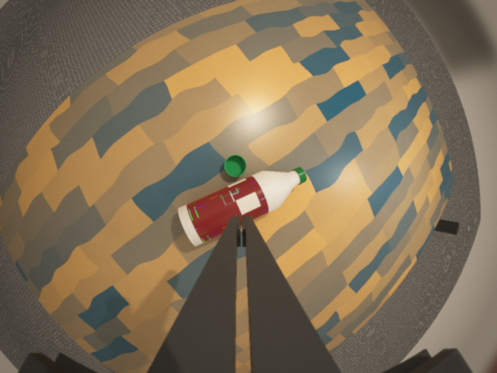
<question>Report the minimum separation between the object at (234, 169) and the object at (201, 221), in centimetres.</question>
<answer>0.9</answer>
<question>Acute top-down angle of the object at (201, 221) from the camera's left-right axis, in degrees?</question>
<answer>23</answer>
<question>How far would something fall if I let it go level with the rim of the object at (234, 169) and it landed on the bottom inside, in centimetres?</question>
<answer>1.8</answer>
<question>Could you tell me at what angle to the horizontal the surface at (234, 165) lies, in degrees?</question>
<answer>0</answer>
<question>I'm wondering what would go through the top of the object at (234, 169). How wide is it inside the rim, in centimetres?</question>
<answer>3.6</answer>
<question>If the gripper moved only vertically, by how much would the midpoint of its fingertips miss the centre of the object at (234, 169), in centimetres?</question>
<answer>6.2</answer>
